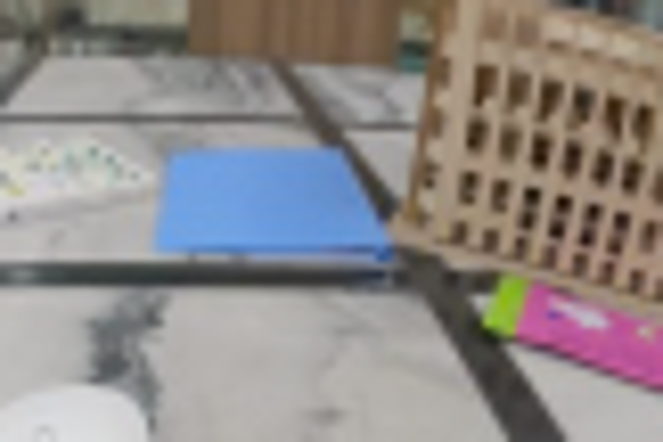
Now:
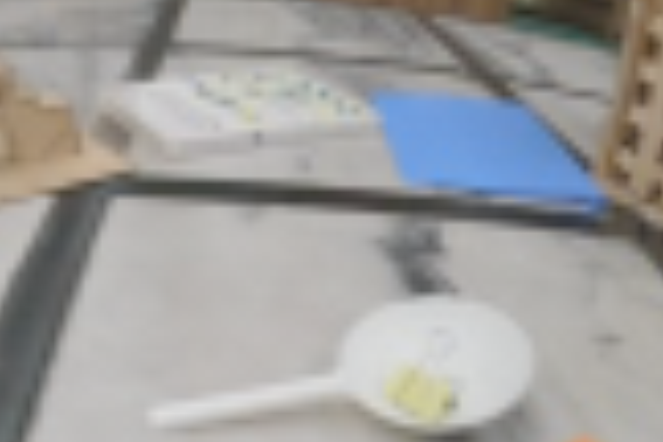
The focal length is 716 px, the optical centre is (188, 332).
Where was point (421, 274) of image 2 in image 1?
[118, 355]
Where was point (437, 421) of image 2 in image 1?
out of view
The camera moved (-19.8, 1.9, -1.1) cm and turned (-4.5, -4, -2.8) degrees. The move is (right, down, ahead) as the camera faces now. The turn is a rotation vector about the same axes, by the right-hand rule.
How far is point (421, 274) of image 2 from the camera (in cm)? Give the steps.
Match in image 1: (118, 355)
Lens distortion: too large to triangulate
Depth by eye ~ 54.6 cm
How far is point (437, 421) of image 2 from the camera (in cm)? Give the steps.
Match in image 1: out of view, so can't triangulate
Depth by eye ~ 38.2 cm
